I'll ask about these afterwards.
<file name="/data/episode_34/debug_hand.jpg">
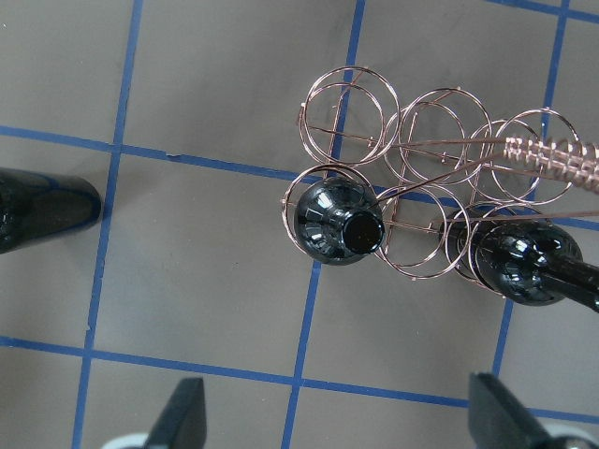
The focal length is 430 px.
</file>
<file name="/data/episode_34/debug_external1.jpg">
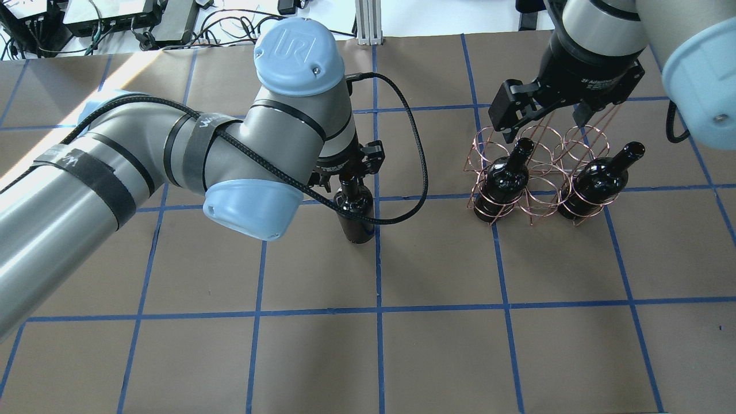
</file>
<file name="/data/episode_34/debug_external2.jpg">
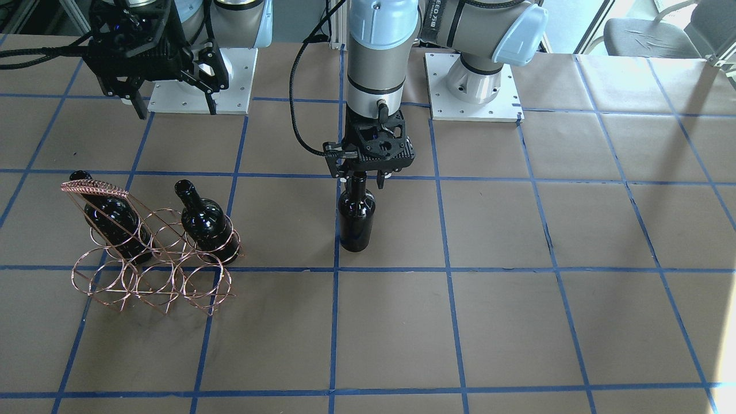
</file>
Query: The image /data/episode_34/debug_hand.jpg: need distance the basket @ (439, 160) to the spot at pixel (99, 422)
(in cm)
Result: around 50.4 cm
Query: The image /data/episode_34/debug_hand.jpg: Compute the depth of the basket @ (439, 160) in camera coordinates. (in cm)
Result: around 50.6 cm
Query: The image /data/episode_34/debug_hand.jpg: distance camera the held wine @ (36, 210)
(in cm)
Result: around 35.7 cm
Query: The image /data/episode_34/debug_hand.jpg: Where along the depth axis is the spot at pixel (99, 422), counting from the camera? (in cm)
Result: around 50.6 cm
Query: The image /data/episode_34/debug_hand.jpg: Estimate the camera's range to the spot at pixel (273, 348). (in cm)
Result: around 51.1 cm
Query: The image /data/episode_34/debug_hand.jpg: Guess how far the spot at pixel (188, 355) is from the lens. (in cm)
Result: around 50.6 cm
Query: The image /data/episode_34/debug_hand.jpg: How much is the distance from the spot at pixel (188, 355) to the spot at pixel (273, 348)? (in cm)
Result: around 10.0 cm
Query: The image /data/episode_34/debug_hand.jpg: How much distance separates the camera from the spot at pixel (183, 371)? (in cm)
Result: around 50.7 cm
